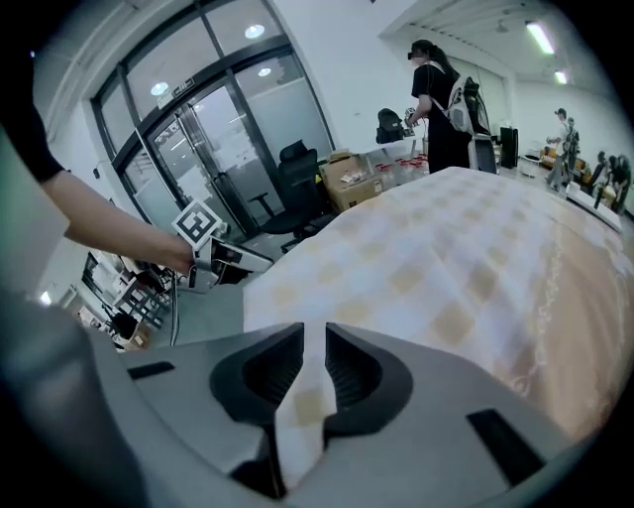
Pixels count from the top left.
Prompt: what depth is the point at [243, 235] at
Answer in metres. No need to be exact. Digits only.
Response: 2.51

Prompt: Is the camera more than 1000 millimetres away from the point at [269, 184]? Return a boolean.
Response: true

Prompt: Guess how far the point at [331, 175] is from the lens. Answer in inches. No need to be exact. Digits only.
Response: 65

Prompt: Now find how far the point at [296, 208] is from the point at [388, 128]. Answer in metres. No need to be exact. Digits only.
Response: 1.37

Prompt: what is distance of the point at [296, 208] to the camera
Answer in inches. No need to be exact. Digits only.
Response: 61

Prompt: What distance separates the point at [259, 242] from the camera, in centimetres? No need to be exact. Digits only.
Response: 234

